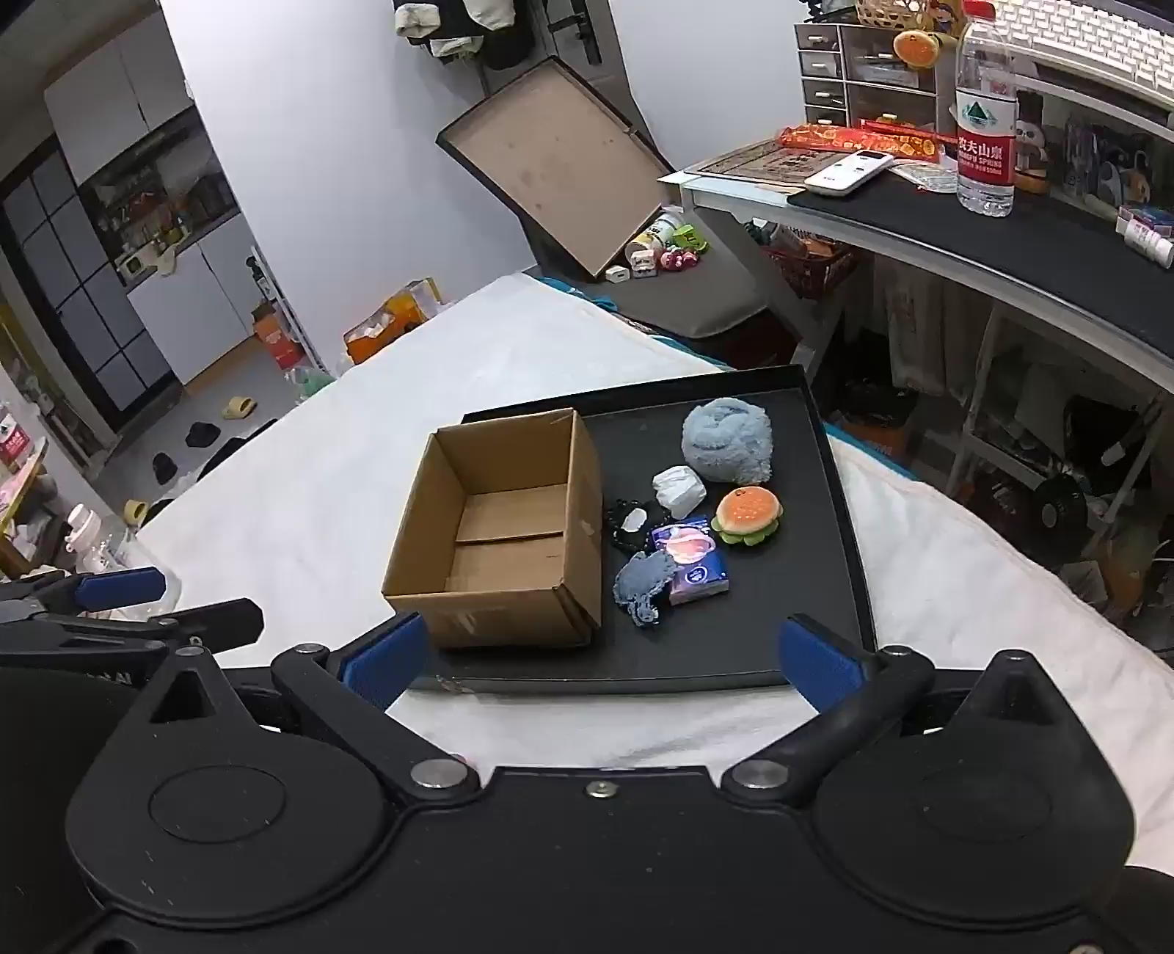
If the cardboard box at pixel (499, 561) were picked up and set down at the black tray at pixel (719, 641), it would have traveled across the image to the right.
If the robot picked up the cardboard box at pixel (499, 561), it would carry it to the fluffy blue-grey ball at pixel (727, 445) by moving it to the right in the frame.
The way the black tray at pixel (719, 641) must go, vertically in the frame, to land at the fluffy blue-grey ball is up.
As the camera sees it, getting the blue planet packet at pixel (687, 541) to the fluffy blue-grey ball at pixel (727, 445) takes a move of 4.0 cm right, 8.6 cm up and 1.4 cm forward.
